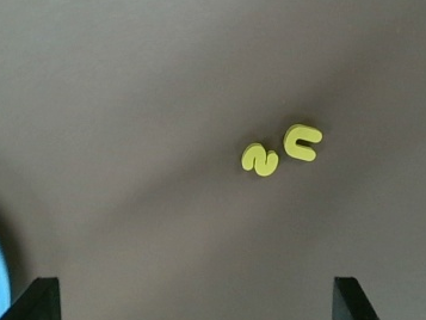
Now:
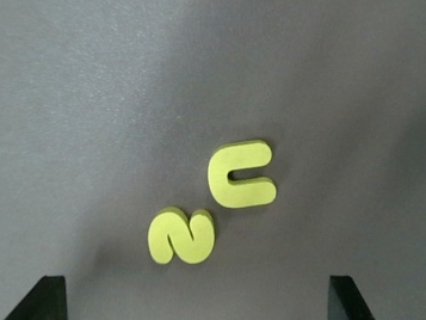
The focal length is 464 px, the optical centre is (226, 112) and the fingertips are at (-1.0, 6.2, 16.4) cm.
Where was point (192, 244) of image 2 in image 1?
[264, 165]
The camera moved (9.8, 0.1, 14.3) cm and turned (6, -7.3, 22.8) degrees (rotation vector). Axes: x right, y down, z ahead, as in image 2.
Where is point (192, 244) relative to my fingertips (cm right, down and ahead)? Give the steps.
Match in image 1: (264, 165)
Lens distortion: small
Corrected for the turn = (264, 165) rotated by (-6, 7.3, -22.8) degrees = (352, 184)
Parallax in x = 352 - 192 = 160 px
Pixels from centre = 352 - 226 = 126 px
Depth = (focal length · move right - pixels from centre · move ahead) / parallax = (464 · 9.8 - 126 · 14.3) / 160 = (4547.2 - 1801.8) / 160 = 2745.4 / 160 = 17.2 cm
Right of the camera = (x - centre x) · depth / focal length = (192 - 226) · 17.2 / 464 = -1.3 cm
Down from the camera = (y - centre y) · depth / focal length = (244 - 112) · 17.2 / 464 = 4.9 cm
From the fingertips = (right, down, depth) - fingertips = (-1.3, 4.9, 17.2) - (-1.0, 6.2, 16.4) = (-0.3, -1.3, 0.8) cm
Between the fingers? maybe
